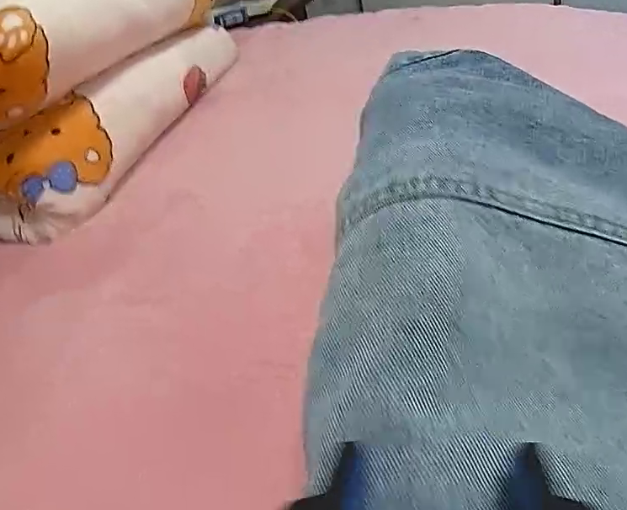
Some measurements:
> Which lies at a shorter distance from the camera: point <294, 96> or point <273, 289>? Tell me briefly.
The nearer one is point <273, 289>.
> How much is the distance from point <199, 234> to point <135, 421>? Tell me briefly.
Around 20.8 cm.
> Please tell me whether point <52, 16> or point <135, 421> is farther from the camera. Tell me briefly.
Point <52, 16> sits farther back.
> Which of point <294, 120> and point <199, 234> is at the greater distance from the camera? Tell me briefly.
Point <294, 120> sits farther back.
